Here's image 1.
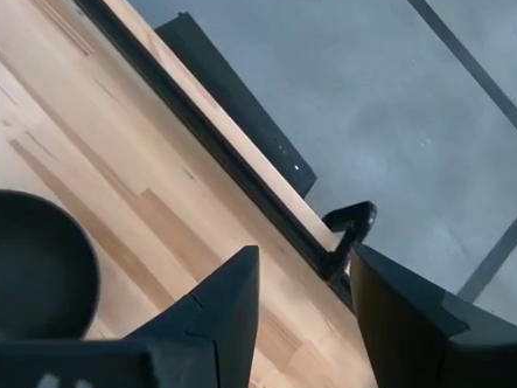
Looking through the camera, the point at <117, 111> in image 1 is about 41 centimeters away.
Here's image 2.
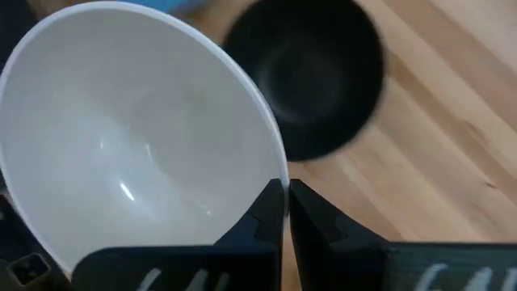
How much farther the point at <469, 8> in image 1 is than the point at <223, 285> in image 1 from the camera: 170 centimeters.
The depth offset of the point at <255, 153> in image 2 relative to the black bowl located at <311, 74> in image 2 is -15 centimeters.
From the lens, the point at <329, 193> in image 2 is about 32 centimeters away.
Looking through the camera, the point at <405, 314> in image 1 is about 7 centimeters away.
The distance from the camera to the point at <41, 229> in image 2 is 14 centimeters.
